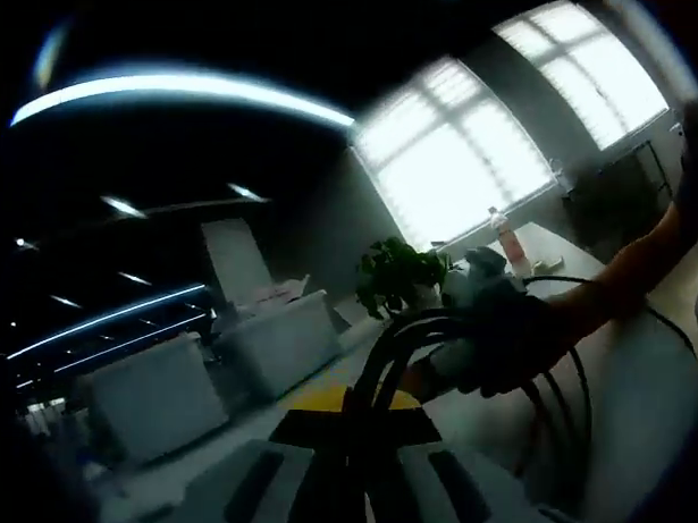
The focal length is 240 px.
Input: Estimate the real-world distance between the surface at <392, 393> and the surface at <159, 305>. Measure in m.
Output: 5.11 metres
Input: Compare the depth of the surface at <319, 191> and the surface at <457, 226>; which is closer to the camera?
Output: The surface at <457, 226>
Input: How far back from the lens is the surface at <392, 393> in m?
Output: 0.09 metres
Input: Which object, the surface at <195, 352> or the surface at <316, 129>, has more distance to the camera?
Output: The surface at <316, 129>
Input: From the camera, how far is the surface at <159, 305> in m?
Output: 3.52 metres
